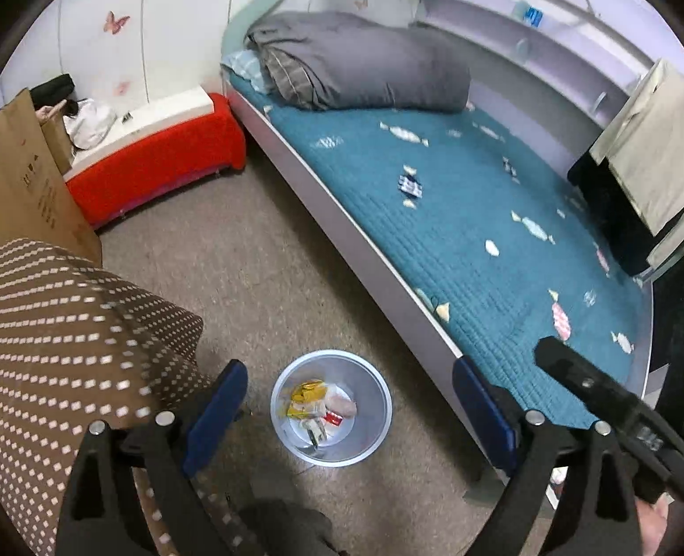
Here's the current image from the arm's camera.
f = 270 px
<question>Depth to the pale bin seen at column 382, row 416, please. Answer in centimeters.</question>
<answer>52.7 centimeters</answer>
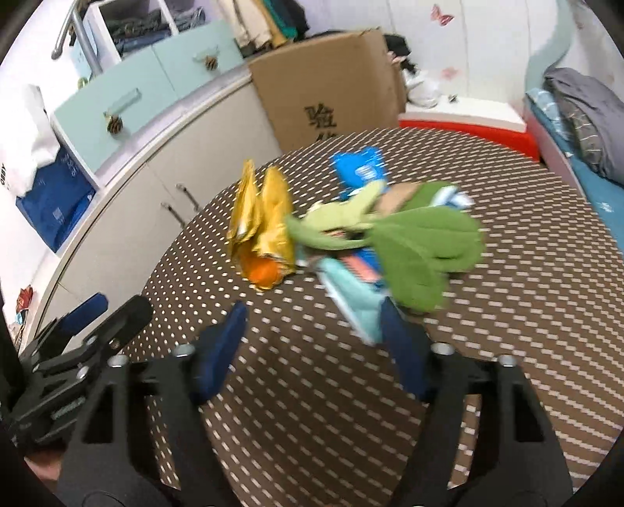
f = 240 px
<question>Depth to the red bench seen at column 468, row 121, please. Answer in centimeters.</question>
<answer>86.8 centimeters</answer>
